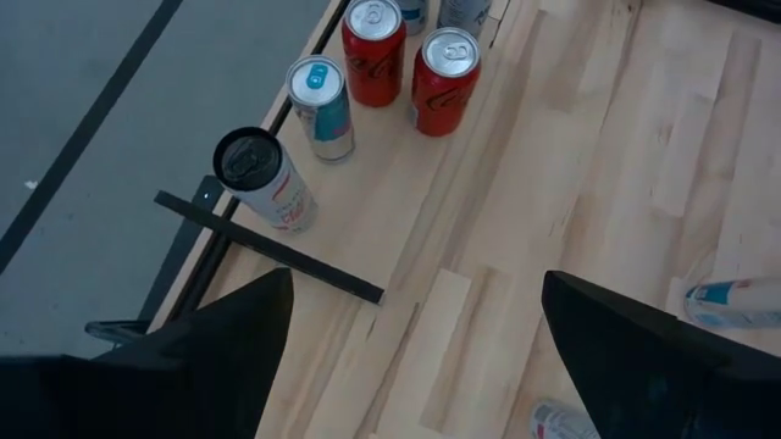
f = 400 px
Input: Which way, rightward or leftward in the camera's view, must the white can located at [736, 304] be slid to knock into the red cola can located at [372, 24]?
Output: Leftward
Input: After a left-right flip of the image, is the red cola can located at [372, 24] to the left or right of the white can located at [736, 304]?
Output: Right
